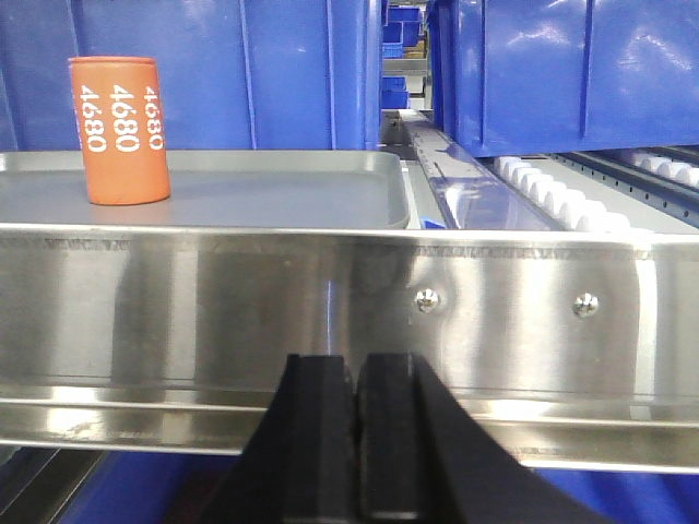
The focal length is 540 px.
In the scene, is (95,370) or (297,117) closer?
(95,370)

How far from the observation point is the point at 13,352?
0.22 m

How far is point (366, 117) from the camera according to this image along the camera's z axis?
0.45m

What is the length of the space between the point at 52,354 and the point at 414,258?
14.8 centimetres

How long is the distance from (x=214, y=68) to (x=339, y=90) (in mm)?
101

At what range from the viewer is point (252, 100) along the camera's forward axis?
17.28 inches

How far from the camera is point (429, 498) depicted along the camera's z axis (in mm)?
76

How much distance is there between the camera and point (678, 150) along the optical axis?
0.58 m

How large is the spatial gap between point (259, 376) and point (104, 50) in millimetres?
339

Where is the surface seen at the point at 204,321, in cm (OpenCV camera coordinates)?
(-5.5, 3.0, 20.8)

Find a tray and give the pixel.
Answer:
(284, 202)

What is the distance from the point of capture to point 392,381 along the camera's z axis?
0.329 ft

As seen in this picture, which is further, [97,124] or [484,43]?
[484,43]

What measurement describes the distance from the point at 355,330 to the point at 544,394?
7.6 centimetres

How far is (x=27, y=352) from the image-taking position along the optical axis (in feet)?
0.71

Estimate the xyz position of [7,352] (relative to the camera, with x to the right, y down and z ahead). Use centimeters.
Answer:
(-13.6, 4.3, 21.7)

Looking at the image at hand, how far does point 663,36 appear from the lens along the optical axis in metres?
0.55

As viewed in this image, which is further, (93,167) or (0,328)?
(93,167)
